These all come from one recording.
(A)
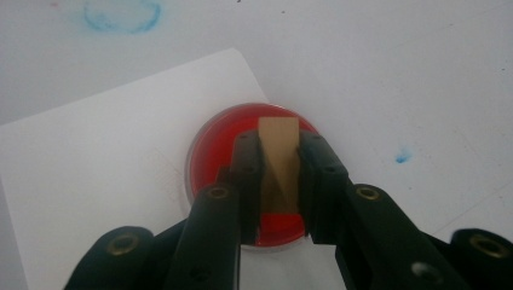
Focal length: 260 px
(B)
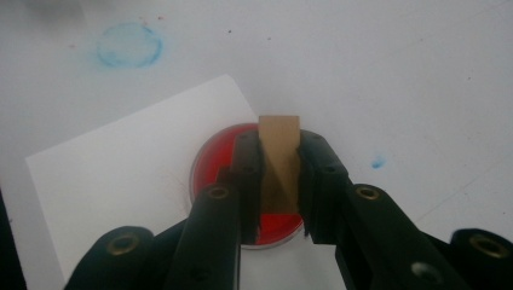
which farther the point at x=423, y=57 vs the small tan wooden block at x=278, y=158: The point at x=423, y=57
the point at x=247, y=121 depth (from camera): 7.5 inches
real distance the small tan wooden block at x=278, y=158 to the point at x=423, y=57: 8.4 inches
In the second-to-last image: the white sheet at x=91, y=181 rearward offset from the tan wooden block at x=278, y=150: 1.5 inches
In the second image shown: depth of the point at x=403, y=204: 7.2 inches
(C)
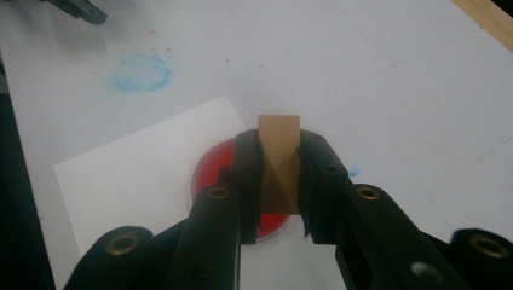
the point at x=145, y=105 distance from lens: 8.9 inches
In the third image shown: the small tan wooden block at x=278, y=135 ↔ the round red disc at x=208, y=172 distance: 4.3 inches
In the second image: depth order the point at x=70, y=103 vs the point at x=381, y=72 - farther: The point at x=381, y=72
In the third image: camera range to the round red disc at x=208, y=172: 7.6 inches
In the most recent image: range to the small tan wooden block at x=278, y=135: 3.8 inches
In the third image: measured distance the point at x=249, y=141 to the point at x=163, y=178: 5.1 inches
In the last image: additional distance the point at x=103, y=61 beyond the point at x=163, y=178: 1.6 inches
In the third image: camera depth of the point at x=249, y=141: 3.7 inches
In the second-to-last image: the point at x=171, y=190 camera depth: 6.6 inches
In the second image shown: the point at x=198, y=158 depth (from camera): 6.4 inches
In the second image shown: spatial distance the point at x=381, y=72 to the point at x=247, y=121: 4.9 inches
